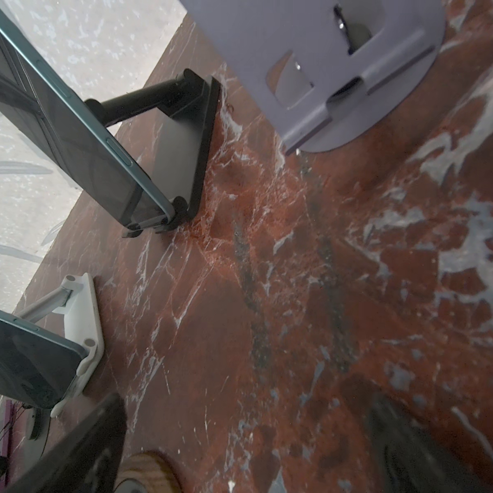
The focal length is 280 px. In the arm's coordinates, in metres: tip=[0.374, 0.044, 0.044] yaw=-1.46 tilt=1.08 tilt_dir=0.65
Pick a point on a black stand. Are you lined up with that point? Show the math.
Black stand: pixel (186, 96)
Going straight down, the gripper lands at: (298, 399)
Error right in the image: about -0.075 m
Error up in the image: about 0.208 m
Image right, in the arm's axes = (cos(yaw), sin(yaw)) = (cos(-1.46), sin(-1.46)) = (0.111, -0.994)
Image up, in the arm's axes = (-sin(yaw), cos(yaw)) = (0.994, 0.111)
Move = error right * image right + error up * image up = -0.075 * (0.111, -0.994) + 0.208 * (0.994, 0.111) = (0.198, 0.098) m
Target = tip + move = (0.374, 0.044) + (0.198, 0.098) = (0.572, 0.142) m
Distance to move = sqrt(0.198^2 + 0.098^2) = 0.221 m
Lined up (within 0.02 m)? 0.221 >= 0.02, so no
